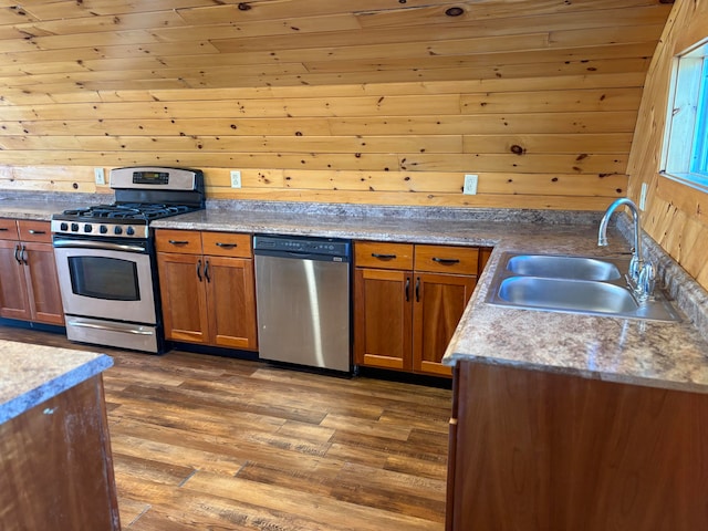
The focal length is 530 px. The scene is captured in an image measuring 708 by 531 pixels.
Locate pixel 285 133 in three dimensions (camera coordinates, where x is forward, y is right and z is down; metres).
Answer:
(3.40, -0.43, -0.84)

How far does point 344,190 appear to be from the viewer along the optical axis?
3500 millimetres

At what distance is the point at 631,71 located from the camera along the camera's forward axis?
104 inches

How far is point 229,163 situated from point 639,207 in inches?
100

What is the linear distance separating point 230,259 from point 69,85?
164cm

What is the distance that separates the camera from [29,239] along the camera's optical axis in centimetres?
376

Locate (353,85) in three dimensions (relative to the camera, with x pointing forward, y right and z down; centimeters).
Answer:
(307, 0, -103)

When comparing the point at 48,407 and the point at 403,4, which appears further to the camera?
the point at 403,4

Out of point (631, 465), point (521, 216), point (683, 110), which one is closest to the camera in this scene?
point (631, 465)

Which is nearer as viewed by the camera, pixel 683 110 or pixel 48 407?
pixel 48 407

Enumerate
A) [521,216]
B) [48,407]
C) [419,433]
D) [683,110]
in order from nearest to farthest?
[48,407]
[683,110]
[419,433]
[521,216]

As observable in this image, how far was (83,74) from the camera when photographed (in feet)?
11.1

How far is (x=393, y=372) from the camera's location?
318 cm

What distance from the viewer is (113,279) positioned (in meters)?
3.51

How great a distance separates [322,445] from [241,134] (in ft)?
6.74

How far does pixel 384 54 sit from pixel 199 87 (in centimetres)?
125

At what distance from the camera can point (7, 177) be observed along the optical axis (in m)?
4.43

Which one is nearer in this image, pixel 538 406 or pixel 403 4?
pixel 538 406

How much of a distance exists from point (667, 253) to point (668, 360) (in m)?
0.80

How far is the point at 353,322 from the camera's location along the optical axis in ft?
10.2

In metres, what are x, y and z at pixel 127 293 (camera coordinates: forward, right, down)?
(3.51, -1.48, 0.18)

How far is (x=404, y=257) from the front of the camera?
2930mm

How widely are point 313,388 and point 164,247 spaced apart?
4.29ft
